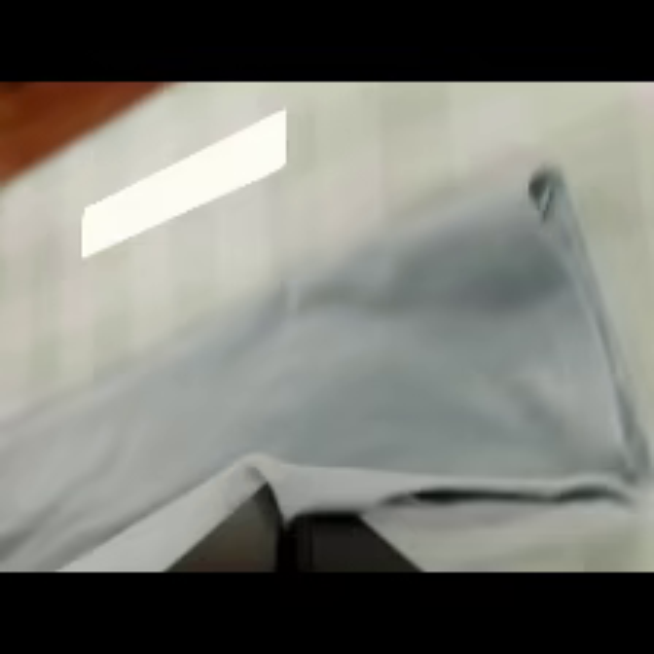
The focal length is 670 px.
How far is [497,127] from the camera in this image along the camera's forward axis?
12.80 inches

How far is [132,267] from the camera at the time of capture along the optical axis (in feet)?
1.55

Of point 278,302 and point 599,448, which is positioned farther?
point 278,302

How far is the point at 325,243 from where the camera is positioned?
37.7 cm

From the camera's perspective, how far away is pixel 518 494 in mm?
295

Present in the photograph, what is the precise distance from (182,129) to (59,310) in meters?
0.17

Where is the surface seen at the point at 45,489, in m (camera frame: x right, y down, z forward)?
(-0.175, 0.092, 0.492)

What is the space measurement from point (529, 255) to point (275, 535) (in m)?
0.21

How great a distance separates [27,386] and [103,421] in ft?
0.32

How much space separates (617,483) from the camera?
0.27 metres

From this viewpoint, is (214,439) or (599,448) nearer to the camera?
(599,448)

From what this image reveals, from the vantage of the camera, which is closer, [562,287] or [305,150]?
[562,287]

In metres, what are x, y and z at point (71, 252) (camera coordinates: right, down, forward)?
(-0.164, -0.086, 0.516)

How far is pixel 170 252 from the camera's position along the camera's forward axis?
0.45 metres

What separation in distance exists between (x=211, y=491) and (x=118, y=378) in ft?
0.39

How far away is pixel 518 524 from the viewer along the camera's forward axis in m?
0.29

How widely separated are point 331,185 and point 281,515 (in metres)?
0.25

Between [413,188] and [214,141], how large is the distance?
0.510ft

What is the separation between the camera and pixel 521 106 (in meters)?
0.32

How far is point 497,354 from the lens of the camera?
309 millimetres

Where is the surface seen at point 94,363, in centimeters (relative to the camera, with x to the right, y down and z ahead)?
(-13.6, 0.0, 48.1)
